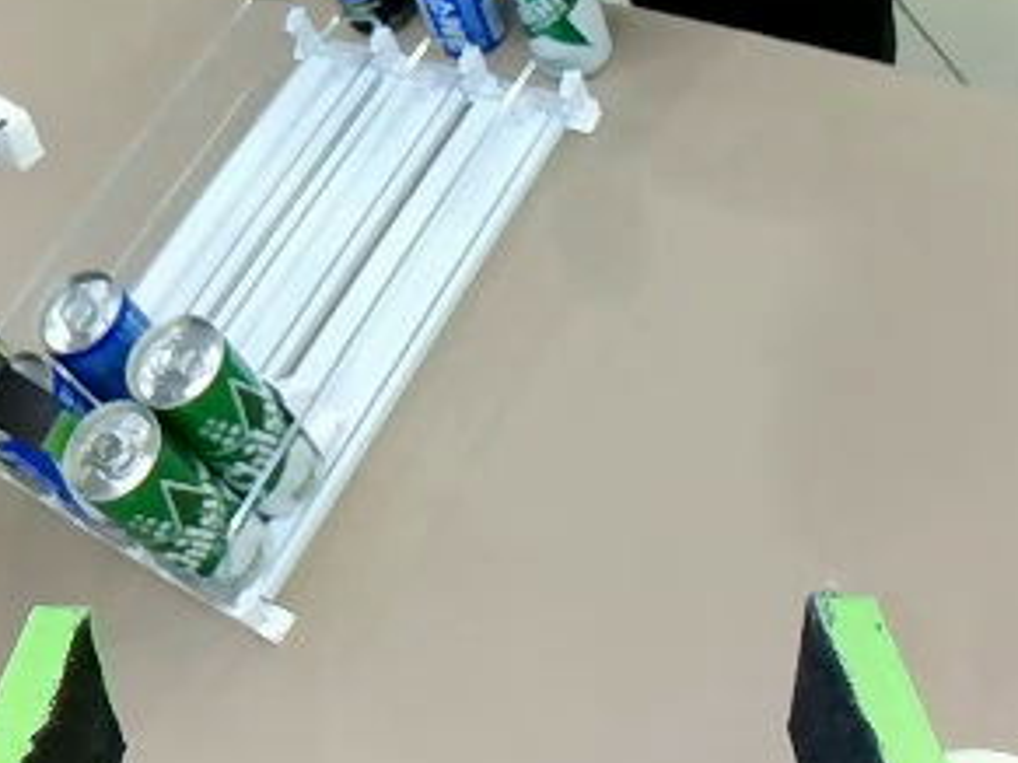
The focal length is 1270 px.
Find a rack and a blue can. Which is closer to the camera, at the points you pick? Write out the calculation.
Rack: pixel (316, 201), depth ≈ 81.0 cm
Blue can: pixel (89, 323), depth ≈ 61.6 cm
Compare the depths: 61.6 < 81.0
Answer: blue can
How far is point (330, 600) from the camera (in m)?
0.651
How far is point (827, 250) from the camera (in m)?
0.692
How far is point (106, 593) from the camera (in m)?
0.688
